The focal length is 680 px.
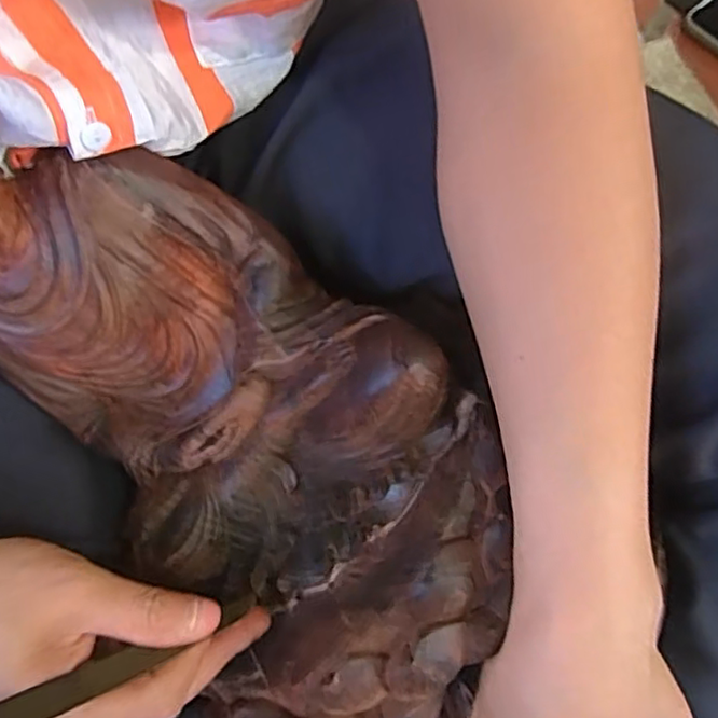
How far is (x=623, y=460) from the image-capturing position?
246 mm

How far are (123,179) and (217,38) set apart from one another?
7.5cm

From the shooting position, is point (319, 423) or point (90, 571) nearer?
point (90, 571)

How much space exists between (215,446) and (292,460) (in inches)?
1.40

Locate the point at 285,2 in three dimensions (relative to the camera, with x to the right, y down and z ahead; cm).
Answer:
(-3.0, -14.2, 27.5)

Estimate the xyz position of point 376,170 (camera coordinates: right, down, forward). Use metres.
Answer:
(0.007, -0.087, 0.323)

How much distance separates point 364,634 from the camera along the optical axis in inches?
10.25

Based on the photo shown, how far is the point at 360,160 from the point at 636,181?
0.409ft

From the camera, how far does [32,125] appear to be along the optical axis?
24.0cm

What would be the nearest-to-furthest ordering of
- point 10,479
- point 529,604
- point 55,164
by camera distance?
point 529,604
point 55,164
point 10,479

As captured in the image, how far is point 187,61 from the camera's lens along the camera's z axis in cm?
28.8

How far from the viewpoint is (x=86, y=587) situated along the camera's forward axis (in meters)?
0.247

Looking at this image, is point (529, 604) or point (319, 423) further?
point (319, 423)

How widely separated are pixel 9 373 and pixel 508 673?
0.254 metres

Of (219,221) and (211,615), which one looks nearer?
(211,615)

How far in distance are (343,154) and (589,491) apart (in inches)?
7.28

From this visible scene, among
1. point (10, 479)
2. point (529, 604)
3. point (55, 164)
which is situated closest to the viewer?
point (529, 604)

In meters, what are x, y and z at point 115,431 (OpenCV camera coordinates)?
(-0.121, 0.036, 0.329)

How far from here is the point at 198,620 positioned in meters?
0.258

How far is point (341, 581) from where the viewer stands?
287 millimetres

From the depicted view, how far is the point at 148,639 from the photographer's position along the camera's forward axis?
0.823ft

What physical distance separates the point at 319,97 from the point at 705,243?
174 mm

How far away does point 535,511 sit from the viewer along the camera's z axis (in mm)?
246
